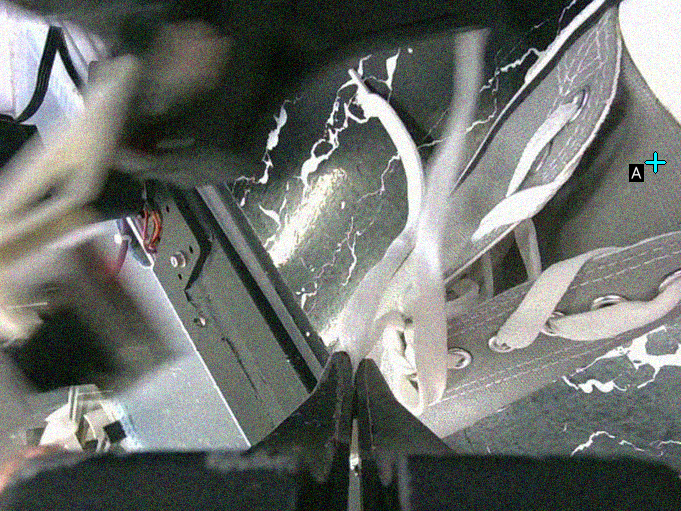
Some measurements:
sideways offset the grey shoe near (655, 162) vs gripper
Maybe 73 millimetres to the right.

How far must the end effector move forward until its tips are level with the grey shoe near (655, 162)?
Approximately 19 millimetres.

